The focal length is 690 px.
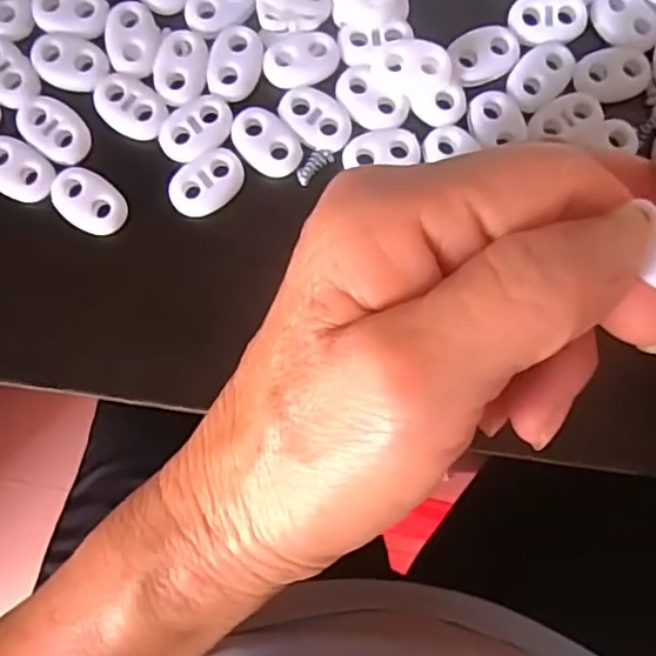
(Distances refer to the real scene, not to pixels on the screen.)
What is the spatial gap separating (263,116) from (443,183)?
8.9cm

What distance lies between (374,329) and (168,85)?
0.400ft

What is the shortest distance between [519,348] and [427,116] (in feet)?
0.357

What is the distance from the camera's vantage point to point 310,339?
0.419 ft

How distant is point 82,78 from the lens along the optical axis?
0.202 metres

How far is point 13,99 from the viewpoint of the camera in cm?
20.2

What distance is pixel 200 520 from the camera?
0.145 metres

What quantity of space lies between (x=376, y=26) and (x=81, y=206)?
0.329ft

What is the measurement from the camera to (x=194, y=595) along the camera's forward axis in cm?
14.5

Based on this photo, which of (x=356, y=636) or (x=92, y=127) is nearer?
(x=92, y=127)

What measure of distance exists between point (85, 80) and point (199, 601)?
14.8cm

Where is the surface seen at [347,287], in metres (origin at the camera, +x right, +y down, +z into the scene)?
(0.004, -0.008, 0.128)

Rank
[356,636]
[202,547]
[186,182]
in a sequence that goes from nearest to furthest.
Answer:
[202,547] → [186,182] → [356,636]

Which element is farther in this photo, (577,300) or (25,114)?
(25,114)

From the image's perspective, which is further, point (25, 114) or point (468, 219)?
point (25, 114)

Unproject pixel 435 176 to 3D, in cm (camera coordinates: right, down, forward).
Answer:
(2.0, -2.8, 13.0)

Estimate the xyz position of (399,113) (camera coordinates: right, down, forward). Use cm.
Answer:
(2.1, -6.3, 20.3)

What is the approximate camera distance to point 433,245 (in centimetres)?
12.9

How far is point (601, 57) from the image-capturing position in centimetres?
20.5

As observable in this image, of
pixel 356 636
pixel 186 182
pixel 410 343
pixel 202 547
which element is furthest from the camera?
pixel 356 636

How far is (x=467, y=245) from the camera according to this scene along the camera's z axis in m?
0.130

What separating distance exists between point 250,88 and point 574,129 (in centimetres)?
9.5

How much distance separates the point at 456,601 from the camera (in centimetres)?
32.8
